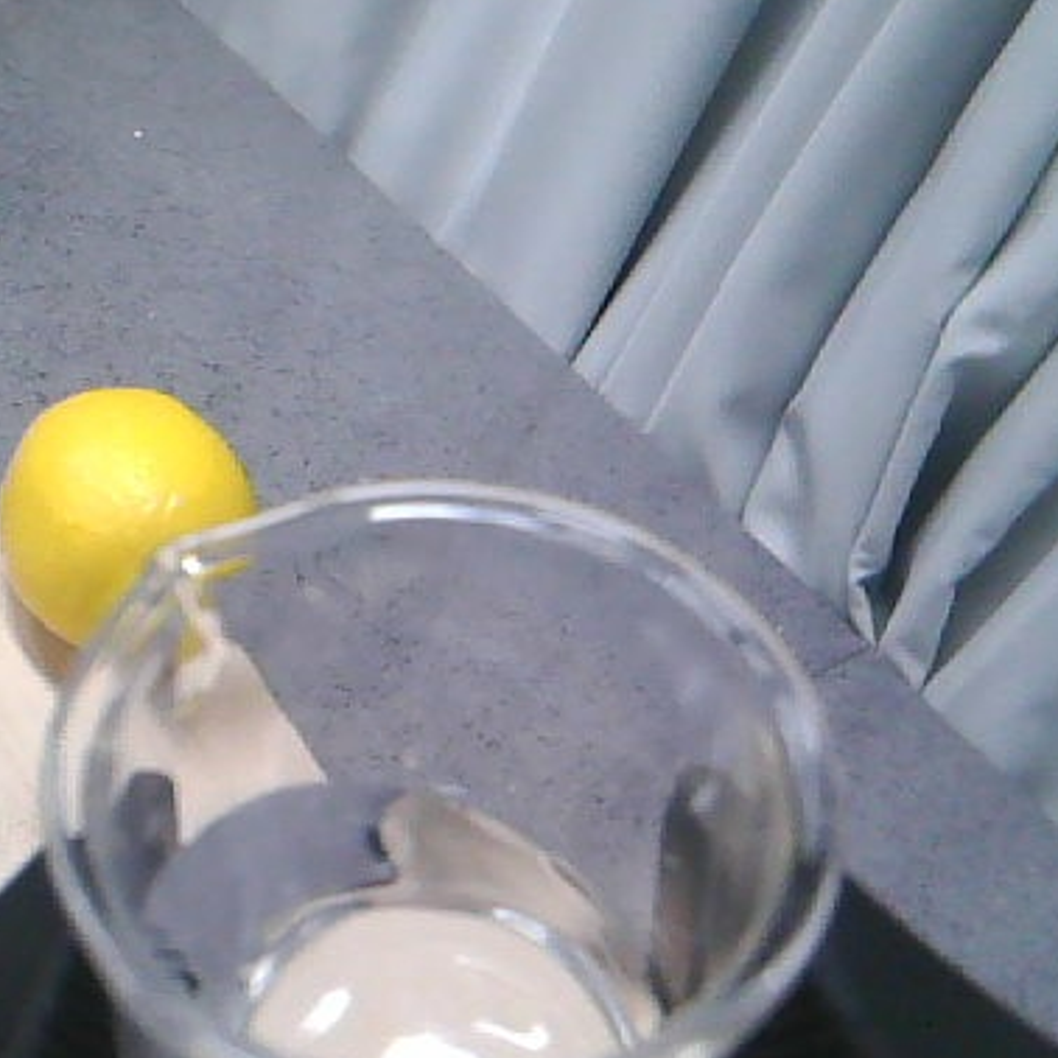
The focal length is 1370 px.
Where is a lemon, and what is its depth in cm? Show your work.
Position in the image: (118, 471)
Endpoints: (6, 570), (202, 420)
Apparent span = sqrt((202 - 6)^2 + (570 - 420)^2) = 247 px
Physical span ≈ 6.2 cm
Distance = focal length * physical span / apparent span = 1370 * 6.2 / 247 = 34.4 cm
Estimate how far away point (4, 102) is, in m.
0.639
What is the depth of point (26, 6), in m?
0.734
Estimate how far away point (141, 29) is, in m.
0.779
